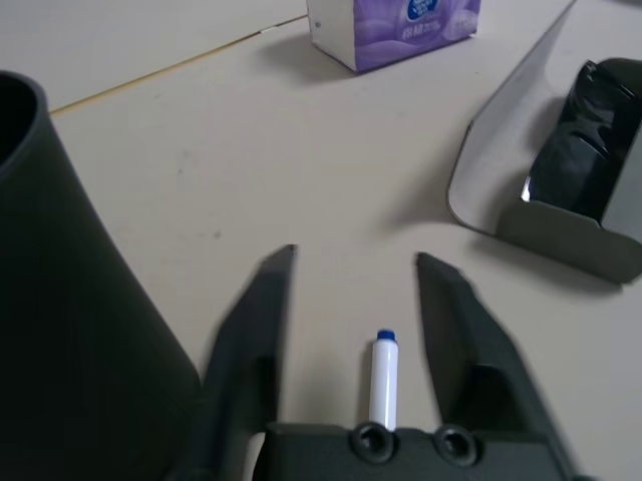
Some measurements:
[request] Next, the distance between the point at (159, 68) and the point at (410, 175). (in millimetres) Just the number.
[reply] 284
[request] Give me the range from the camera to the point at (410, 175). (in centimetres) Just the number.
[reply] 23.5
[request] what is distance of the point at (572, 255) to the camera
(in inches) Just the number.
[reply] 7.0
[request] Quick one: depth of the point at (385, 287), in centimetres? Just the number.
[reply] 18.6
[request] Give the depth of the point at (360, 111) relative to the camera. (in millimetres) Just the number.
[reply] 286
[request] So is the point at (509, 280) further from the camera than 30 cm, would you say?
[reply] no
